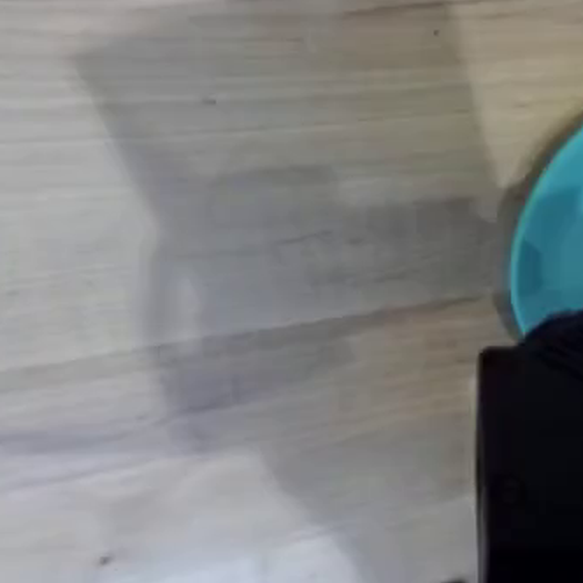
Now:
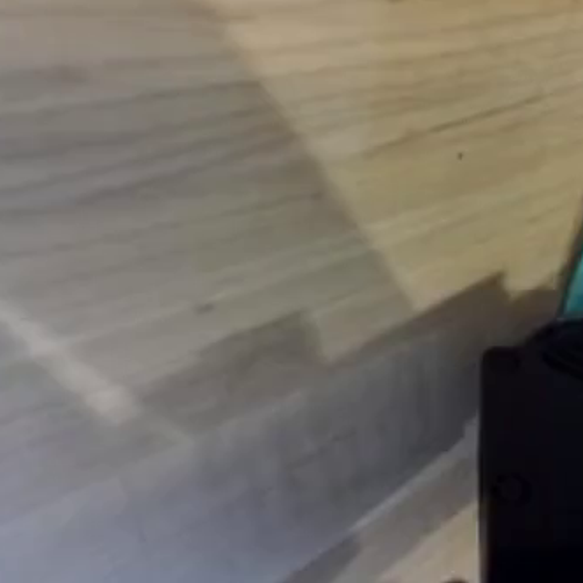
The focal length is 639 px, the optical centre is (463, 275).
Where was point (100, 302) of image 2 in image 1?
[140, 79]
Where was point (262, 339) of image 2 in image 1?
[252, 137]
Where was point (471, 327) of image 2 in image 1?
[448, 184]
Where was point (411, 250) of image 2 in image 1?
[385, 102]
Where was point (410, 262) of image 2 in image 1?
[383, 112]
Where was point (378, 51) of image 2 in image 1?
out of view
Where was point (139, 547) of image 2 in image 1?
[160, 252]
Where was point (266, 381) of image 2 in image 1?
[254, 169]
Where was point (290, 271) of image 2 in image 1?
[275, 92]
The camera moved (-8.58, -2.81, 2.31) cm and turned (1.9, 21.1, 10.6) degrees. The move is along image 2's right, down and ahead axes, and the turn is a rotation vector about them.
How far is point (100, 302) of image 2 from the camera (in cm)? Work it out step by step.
Same point in image 1: (140, 79)
Lens distortion: small
With the camera's turn undone = (140, 79) rotated by (-1.9, -21.1, -10.6) degrees = (-283, 149)
Disparity in x = -283 - 100 = -383 px
Pixels from centre = -283 - 463 = -746 px
Depth = (focal length * move right - pixels from centre * move ahead) / disparity = (639 * (-8.58) - (-746) * 2.31) / (-383) = (-5482.62 - (-1723.26)) / (-383) = -3759.36 / (-383) = 9.8 cm
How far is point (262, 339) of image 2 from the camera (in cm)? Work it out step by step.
Same point in image 1: (252, 137)
Lens distortion: small
With the camera's turn undone = (252, 137) rotated by (-1.9, -21.1, -10.6) degrees = (-85, 205)
Disparity in x = -85 - 262 = -347 px
Pixels from centre = -85 - 463 = -548 px
Depth = (focal length * move right - pixels from centre * move ahead) / disparity = (639 * (-8.58) - (-548) * 2.31) / (-347) = (-5482.62 - (-1265.88)) / (-347) = -4216.74 / (-347) = 12.2 cm
